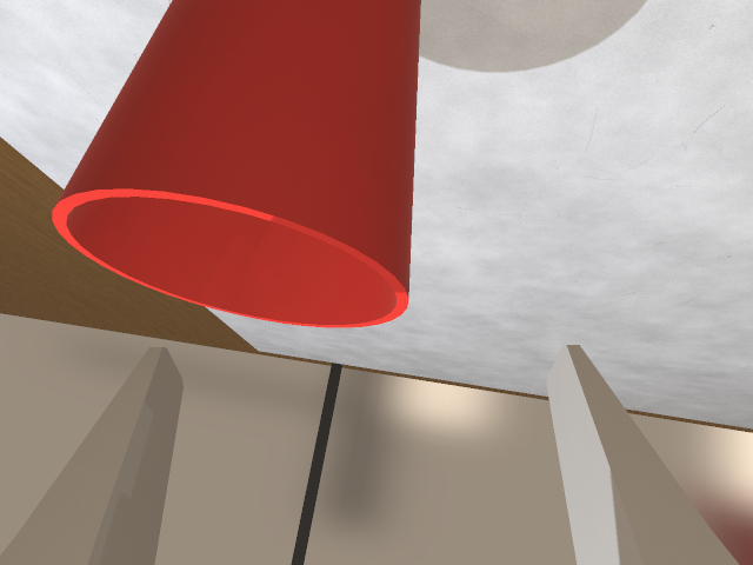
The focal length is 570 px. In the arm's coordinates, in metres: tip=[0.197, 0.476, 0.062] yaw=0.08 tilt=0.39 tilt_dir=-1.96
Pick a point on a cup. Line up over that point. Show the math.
Cup: at (264, 148)
Going straight down, the gripper lands at: (402, 160)
Offset right in the picture ≈ -0.025 m
Offset up in the picture ≈ 0.038 m
Picture right, in the arm's axes = (cos(yaw), sin(yaw)) = (cos(0.08), sin(0.08)) = (0.997, 0.080)
Picture up, in the arm's axes = (-sin(yaw), cos(yaw)) = (-0.080, 0.997)
Move = offset right × picture right + offset up × picture up = -0.025 × (0.997, 0.080) + 0.038 × (-0.080, 0.997) = (-0.028, 0.036) m
Target = tip + move = (0.197, 0.476) + (-0.028, 0.036) = (0.169, 0.512) m
Length of the move = √((-0.028)² + 0.036²) = 0.046 m
Lined up to begin with (within 0.02 m)? 0.046 ≥ 0.02, so no
